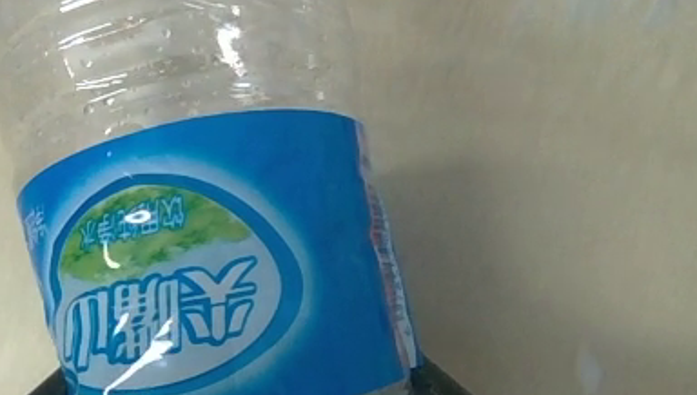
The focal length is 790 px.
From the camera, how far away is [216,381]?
9.7 cm

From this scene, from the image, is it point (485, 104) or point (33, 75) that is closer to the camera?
point (33, 75)

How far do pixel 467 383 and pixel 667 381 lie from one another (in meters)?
0.036

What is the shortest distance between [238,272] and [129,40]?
0.126 feet

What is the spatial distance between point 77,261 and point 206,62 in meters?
0.033

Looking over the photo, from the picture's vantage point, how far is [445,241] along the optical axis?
157 millimetres

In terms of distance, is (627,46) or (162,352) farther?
(627,46)

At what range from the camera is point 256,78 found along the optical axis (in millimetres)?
112

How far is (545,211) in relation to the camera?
6.17 inches

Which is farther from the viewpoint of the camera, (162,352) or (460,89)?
(460,89)

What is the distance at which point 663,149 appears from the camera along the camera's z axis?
0.156 meters

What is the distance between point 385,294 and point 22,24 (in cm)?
6.8

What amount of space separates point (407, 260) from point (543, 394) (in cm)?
3.7

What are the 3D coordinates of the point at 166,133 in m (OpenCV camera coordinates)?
(-0.024, -0.008, 0.103)

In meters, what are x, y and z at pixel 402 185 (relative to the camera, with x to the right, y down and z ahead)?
(0.010, -0.002, 0.160)

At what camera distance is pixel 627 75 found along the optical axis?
0.159 meters

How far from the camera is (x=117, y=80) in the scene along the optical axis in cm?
11.0

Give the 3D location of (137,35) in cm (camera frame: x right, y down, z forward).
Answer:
(-3.1, -2.3, 11.3)

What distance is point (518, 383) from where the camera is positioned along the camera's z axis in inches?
6.01

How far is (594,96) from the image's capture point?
15.9 cm
